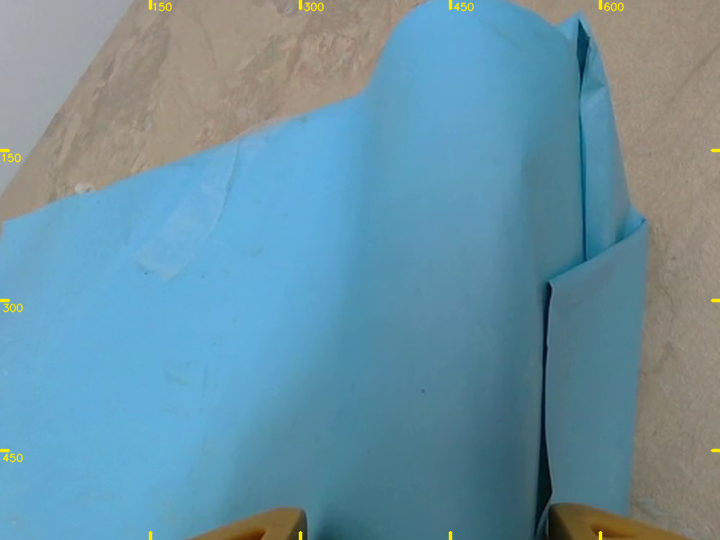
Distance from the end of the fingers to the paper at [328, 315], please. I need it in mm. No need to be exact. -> The fingertips are 43 mm from the paper at [328, 315].
